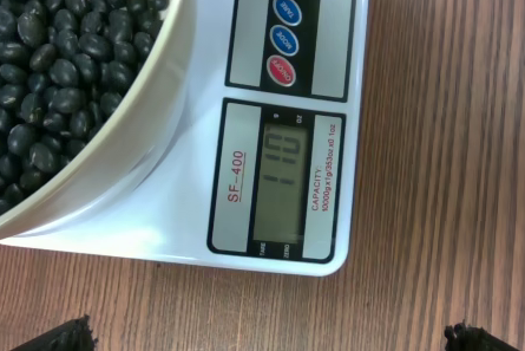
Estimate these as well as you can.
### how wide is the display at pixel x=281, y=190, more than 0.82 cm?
yes

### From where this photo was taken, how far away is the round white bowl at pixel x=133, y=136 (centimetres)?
Close to 9.8 cm.

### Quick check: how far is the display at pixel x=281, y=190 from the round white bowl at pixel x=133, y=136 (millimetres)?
~80 mm

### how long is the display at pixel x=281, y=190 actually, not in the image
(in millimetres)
Around 51 mm, longest side.

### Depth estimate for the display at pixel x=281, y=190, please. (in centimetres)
I'd estimate 16.7 cm.

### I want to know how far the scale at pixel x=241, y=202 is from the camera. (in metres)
The camera is 0.165 m from the scale at pixel x=241, y=202.

